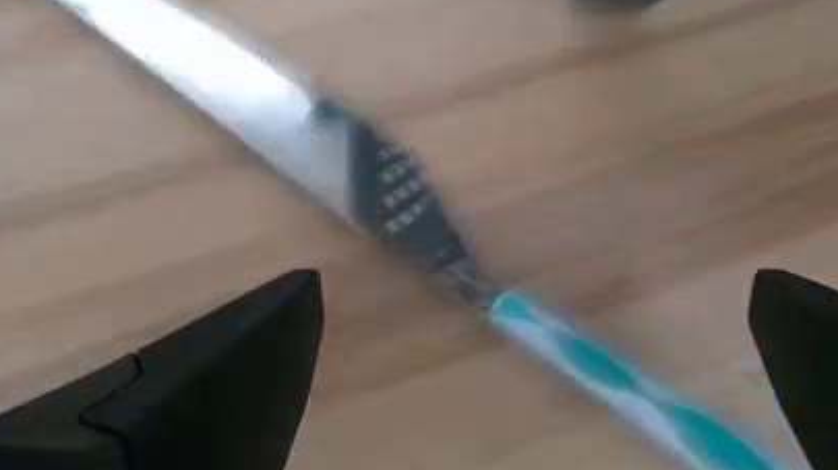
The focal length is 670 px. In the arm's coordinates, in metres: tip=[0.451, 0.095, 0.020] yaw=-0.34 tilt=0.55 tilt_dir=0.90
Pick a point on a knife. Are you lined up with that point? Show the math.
Knife: pixel (414, 214)
Going straight down, the gripper lands at: (512, 304)
Offset right in the image ≈ -0.019 m
Offset up in the image ≈ 0.018 m
Image right, in the arm's axes = (cos(yaw), sin(yaw)) = (cos(-0.34), sin(-0.34)) = (0.943, -0.333)
Image up, in the arm's axes = (-sin(yaw), cos(yaw)) = (0.333, 0.943)
Move = offset right * image right + offset up * image up = -0.019 * (0.943, -0.333) + 0.018 * (0.333, 0.943) = (-0.012, 0.023) m
Goal = tip + move = (0.451, 0.095) + (-0.012, 0.023) = (0.439, 0.118) m
Distance to move = sqrt((-0.012)^2 + 0.023^2) = 0.026 m
Lined up (within 0.02 m)? 0.026 >= 0.02, so no
